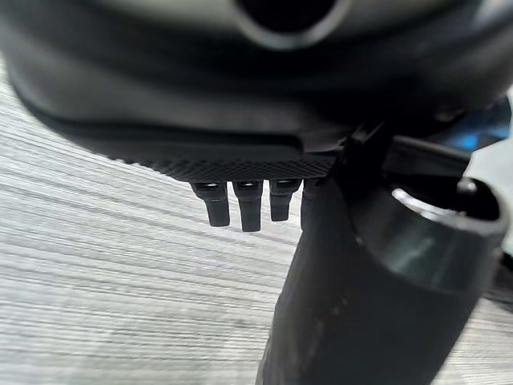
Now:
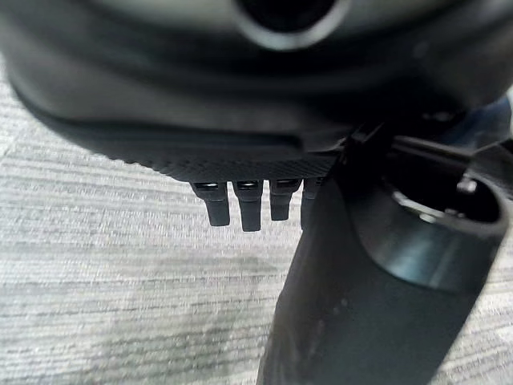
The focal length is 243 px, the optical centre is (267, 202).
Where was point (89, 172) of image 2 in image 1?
[14, 251]
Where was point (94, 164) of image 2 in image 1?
[25, 241]
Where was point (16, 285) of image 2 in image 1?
out of view
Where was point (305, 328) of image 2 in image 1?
on the gripper
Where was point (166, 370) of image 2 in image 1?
out of view
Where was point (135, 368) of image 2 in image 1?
out of view
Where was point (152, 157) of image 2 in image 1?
on the gripper
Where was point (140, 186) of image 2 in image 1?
[70, 272]
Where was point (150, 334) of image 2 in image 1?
out of view
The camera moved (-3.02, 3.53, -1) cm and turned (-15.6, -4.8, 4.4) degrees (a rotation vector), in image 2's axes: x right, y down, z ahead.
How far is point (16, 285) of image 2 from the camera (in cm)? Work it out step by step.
Same point in image 1: out of view, so can't triangulate
Depth by eye ~ 20.2 cm
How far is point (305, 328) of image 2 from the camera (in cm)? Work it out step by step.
Same point in image 1: it moves with the camera, so can't triangulate
Depth by eye ~ 7.0 cm
